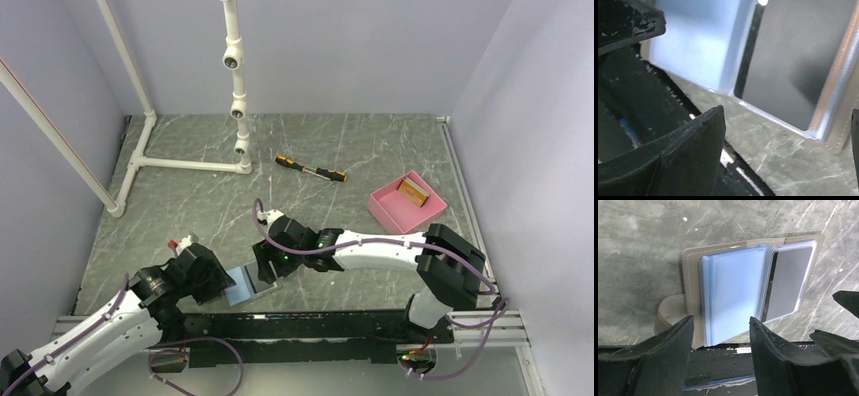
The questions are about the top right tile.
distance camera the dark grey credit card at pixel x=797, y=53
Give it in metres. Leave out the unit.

0.187

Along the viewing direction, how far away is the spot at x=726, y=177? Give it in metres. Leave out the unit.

0.255

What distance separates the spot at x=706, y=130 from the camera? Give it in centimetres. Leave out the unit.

12.4

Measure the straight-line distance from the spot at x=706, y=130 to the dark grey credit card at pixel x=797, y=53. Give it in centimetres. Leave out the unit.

8.8

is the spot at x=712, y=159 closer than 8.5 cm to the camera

no

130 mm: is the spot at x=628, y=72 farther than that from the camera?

yes

